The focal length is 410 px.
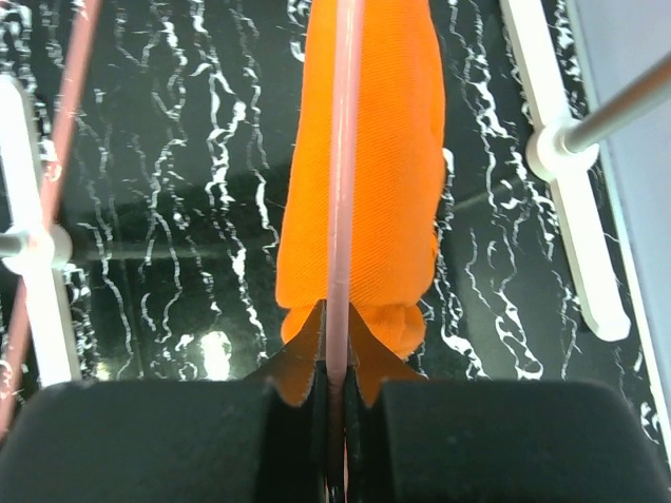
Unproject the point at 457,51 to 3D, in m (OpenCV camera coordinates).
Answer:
(0.127, -0.208, 0.427)

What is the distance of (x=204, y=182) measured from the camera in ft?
1.45

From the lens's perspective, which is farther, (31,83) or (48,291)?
(31,83)

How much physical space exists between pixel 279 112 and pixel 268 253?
15.0cm

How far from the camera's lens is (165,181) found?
17.53 inches

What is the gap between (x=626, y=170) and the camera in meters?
0.40

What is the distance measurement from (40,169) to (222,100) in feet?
0.69

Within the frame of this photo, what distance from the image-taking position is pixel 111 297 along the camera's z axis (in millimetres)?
445

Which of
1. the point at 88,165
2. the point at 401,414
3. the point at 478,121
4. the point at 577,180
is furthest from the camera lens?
the point at 88,165

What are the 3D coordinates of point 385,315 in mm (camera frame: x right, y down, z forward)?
(21, 27, 174)

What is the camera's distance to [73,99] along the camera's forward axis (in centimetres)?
45.7

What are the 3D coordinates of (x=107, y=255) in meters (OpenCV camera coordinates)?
(-0.247, 0.005, 0.447)

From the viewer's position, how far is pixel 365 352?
93 millimetres

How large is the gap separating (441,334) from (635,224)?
0.22 meters

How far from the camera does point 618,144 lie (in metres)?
0.40

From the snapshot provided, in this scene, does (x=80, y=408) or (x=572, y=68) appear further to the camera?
(x=572, y=68)

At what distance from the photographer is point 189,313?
1.436 ft

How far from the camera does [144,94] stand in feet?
1.48

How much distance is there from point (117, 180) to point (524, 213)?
0.43 metres

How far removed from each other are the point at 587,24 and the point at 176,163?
45.0cm

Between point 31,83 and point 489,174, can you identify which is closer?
point 489,174

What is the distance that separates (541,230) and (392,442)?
434 millimetres

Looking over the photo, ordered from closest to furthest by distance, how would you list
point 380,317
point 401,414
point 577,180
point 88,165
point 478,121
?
point 401,414 → point 380,317 → point 577,180 → point 478,121 → point 88,165
